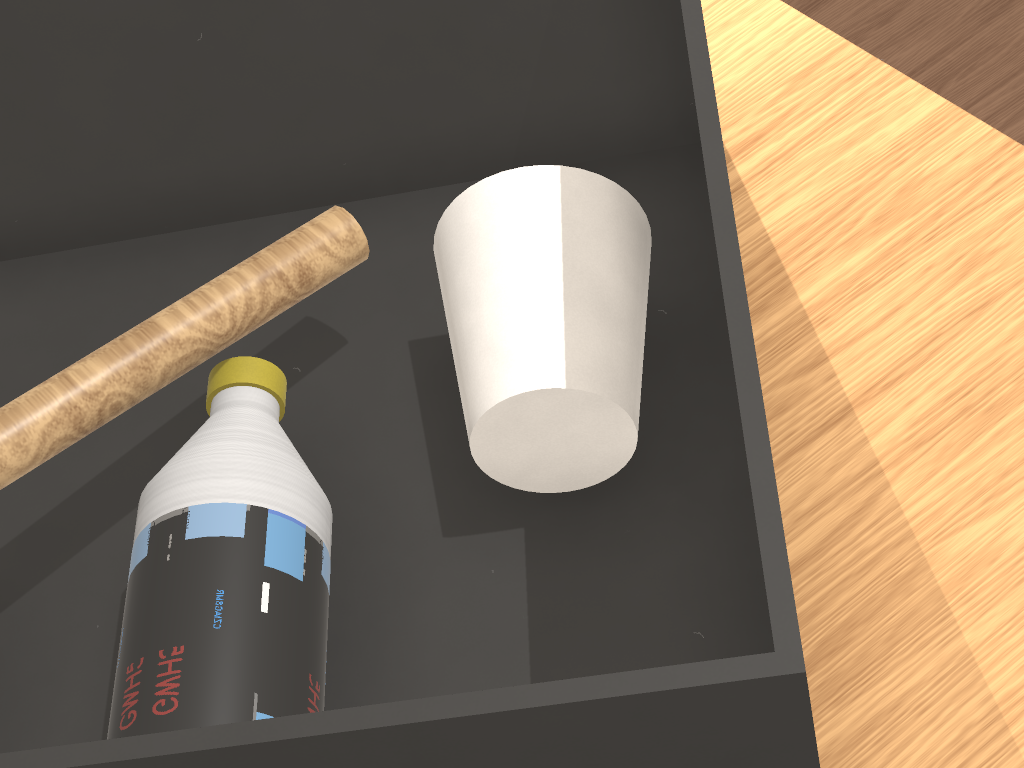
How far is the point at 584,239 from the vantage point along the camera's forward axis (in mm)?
644

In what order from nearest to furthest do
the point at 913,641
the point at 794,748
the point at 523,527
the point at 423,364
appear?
the point at 794,748
the point at 913,641
the point at 523,527
the point at 423,364

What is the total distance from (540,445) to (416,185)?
0.20 metres

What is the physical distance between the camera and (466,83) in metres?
0.74

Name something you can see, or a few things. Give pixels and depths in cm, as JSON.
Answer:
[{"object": "cup", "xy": [547, 323], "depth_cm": 62.1}]

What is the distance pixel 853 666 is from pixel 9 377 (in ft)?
1.26

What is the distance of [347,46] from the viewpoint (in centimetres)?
72.7

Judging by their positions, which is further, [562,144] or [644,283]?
[562,144]

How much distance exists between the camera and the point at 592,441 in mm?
629

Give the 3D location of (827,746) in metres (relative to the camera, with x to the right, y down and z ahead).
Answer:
(0.103, 0.119, 0.583)

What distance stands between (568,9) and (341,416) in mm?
187

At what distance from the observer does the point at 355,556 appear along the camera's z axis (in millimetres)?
667

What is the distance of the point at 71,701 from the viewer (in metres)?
0.65

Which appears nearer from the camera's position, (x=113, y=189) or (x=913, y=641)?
(x=913, y=641)

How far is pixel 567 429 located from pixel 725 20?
285 millimetres

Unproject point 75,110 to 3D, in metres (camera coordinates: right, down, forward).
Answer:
(-0.183, -0.115, 0.749)

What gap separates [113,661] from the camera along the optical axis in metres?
0.66

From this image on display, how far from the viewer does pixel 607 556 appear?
2.115ft
